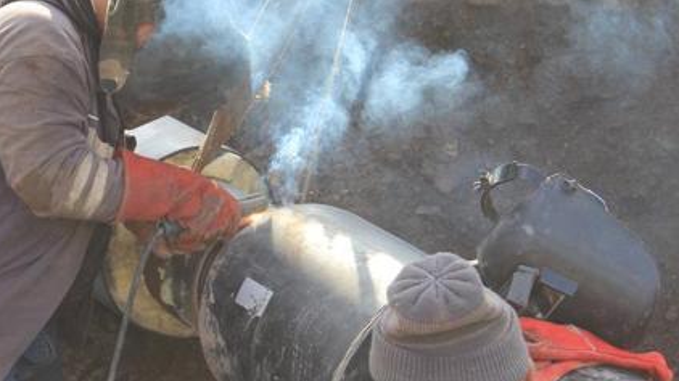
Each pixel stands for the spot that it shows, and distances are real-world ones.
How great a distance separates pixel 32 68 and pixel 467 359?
5.25ft

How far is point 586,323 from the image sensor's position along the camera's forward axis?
3141mm

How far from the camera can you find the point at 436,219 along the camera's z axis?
4.68 meters

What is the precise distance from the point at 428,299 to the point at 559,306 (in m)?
1.32

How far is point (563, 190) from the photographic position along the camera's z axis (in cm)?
312

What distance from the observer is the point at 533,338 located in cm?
293

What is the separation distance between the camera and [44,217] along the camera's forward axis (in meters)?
3.17

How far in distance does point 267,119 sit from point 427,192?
792 millimetres

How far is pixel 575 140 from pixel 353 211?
93 cm

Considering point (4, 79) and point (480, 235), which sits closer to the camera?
point (4, 79)

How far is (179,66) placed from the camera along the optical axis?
321cm

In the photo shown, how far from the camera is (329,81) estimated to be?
4.89 m

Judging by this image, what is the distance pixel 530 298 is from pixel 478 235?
154 centimetres

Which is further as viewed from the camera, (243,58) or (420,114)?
(420,114)

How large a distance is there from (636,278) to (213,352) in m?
1.33

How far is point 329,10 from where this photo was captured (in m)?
5.01

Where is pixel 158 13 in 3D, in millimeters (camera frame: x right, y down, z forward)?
(-487, -476, 3117)

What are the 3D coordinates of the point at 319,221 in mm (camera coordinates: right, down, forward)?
(-63, 95, 3608)

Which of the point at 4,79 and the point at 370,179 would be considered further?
the point at 370,179

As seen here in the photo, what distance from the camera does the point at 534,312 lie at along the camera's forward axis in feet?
10.2

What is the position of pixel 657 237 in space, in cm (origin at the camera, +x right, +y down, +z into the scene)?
(119, 18, 439)
